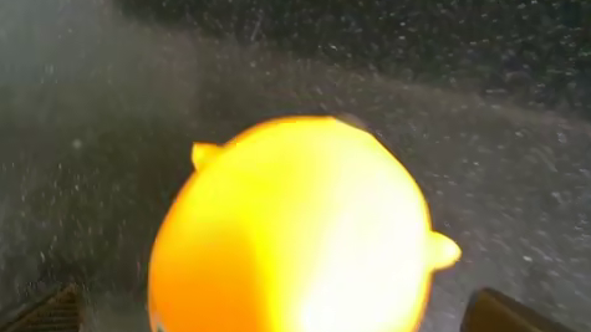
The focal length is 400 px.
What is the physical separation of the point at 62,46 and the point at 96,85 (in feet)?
0.13

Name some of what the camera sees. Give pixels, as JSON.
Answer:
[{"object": "orange toy", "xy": [293, 262]}]

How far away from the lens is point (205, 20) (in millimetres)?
248

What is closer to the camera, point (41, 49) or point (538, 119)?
point (538, 119)

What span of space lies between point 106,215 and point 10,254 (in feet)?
0.19

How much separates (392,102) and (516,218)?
84 millimetres

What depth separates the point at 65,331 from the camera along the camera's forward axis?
0.286ft

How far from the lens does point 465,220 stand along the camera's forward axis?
20.8 cm

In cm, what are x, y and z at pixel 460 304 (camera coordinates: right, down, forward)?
(7.7, 6.5, 19.6)

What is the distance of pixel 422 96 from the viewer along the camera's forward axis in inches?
9.03

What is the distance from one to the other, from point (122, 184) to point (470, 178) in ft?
0.61

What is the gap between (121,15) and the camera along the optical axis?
0.25m

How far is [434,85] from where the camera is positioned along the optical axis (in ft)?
0.76

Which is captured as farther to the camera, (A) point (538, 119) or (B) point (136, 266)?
(A) point (538, 119)

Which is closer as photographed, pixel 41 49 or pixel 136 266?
pixel 136 266

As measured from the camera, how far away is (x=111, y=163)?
0.722ft

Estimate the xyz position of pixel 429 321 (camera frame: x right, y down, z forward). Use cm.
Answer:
(6.2, 7.3, 19.3)

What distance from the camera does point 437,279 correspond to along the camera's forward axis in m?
0.20
